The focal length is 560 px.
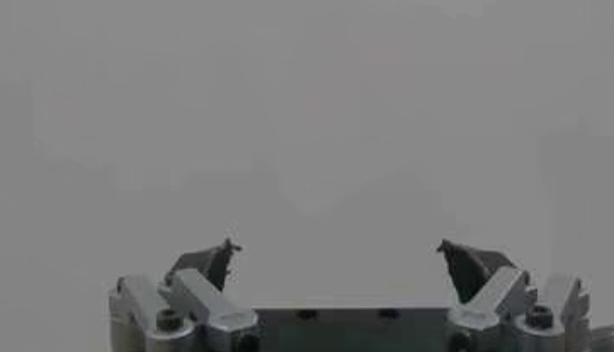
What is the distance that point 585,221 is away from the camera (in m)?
0.711

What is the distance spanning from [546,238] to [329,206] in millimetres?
276

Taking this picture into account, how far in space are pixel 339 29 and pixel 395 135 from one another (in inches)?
5.96

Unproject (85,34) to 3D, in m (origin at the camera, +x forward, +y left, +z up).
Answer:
(0.669, 0.270, 0.172)

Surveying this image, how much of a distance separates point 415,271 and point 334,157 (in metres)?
0.170

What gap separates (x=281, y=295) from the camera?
2.248ft

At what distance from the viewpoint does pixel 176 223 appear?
0.680m

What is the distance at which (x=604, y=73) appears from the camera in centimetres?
73.2

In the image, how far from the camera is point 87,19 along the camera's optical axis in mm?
668

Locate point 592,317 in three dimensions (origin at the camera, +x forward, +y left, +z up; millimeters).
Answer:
(696, -349, -171)

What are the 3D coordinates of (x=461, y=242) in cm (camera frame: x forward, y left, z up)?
(70.0, -19.1, -8.0)

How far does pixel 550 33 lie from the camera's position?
2.373 ft

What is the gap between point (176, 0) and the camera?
0.678 meters

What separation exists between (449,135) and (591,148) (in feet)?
0.618

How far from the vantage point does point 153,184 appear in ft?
2.229

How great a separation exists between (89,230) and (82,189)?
0.049 m

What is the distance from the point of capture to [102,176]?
675 mm

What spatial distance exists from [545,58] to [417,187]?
24.4 centimetres
